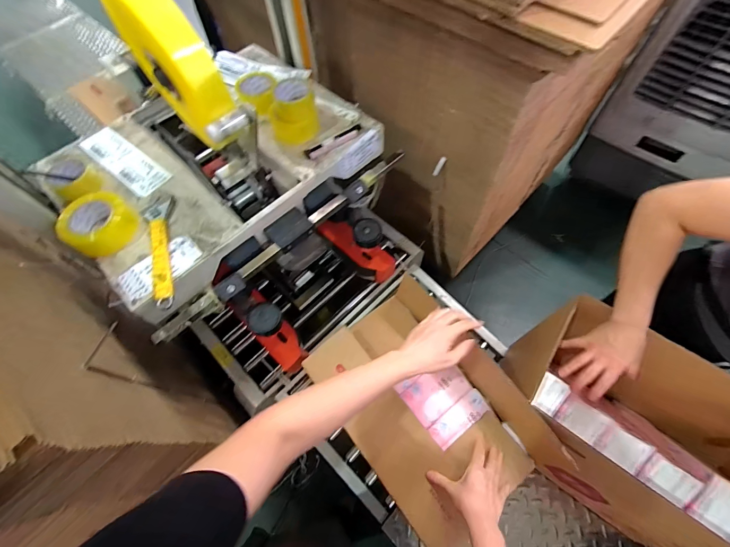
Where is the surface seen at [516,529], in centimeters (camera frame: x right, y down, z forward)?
(36.9, 62.4, 81.9)

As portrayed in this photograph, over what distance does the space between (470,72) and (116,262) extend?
0.854m

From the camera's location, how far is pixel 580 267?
1.676 metres

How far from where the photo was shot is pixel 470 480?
1.825ft

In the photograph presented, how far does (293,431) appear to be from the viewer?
40.4 cm

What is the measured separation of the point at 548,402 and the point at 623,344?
18.3 cm

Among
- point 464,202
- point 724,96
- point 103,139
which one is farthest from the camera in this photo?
point 724,96

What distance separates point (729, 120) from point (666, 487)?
1.344 metres

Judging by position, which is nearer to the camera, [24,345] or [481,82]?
[24,345]

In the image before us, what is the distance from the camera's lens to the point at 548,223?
5.432 feet

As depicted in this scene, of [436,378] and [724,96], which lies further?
[724,96]

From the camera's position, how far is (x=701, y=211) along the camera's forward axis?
493 millimetres

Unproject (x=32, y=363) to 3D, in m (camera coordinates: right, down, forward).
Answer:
(-0.517, 0.140, 0.521)

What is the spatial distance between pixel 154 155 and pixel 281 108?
36.8 centimetres

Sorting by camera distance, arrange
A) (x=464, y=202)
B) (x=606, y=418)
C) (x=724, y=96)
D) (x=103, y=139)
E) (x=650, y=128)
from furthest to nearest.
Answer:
(x=650, y=128) > (x=724, y=96) > (x=464, y=202) > (x=103, y=139) > (x=606, y=418)

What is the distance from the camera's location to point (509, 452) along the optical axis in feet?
2.144

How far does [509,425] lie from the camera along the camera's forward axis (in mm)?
679

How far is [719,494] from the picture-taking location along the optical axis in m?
0.598

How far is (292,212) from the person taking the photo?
0.778 m

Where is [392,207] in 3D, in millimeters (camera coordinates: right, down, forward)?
(116, -274, 1394)

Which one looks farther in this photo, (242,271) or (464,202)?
(464,202)

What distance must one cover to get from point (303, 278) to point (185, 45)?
71.0 centimetres

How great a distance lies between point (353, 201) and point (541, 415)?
576 mm
